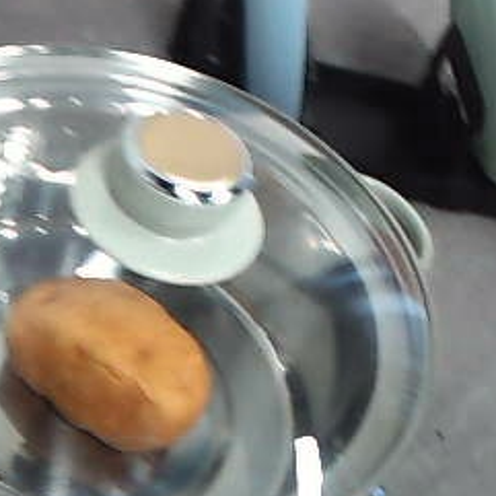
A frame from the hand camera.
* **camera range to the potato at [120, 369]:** 37 cm
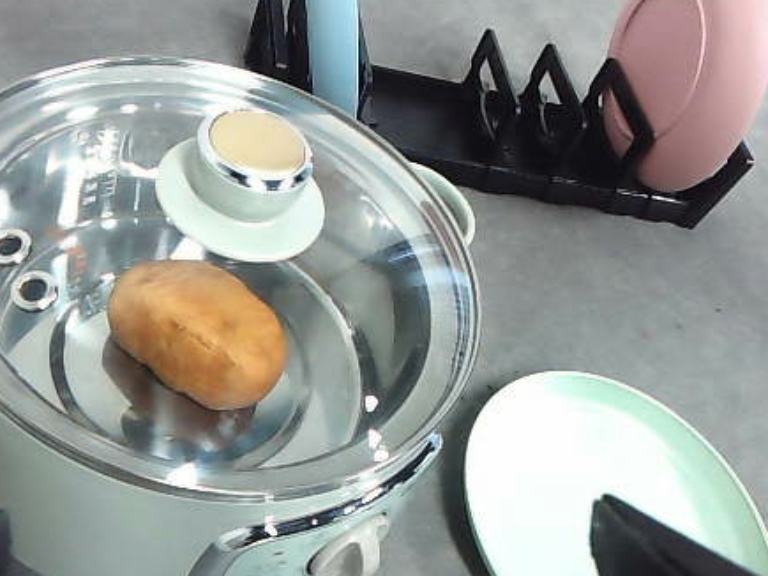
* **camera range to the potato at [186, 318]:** 37 cm
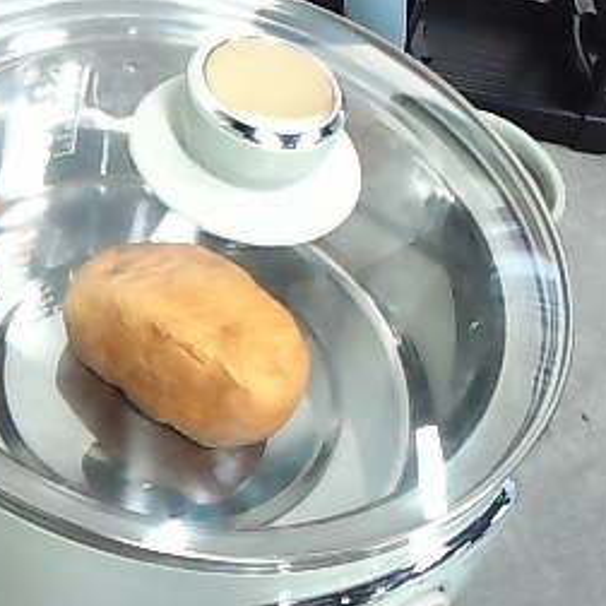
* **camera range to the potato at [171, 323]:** 37 cm
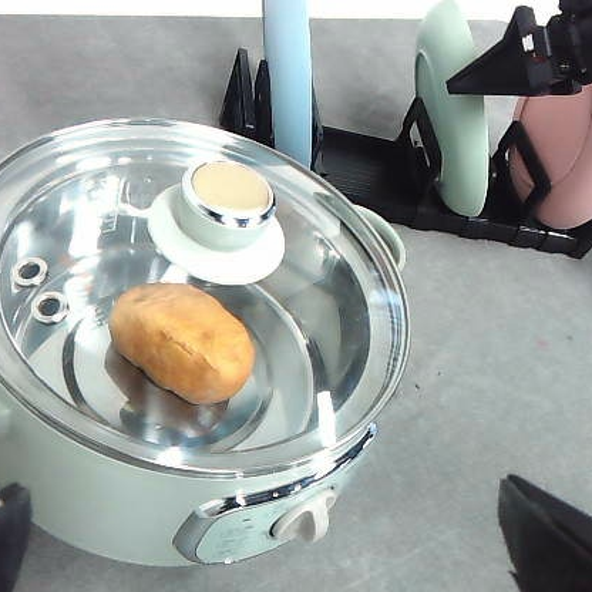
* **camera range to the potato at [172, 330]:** 37 cm
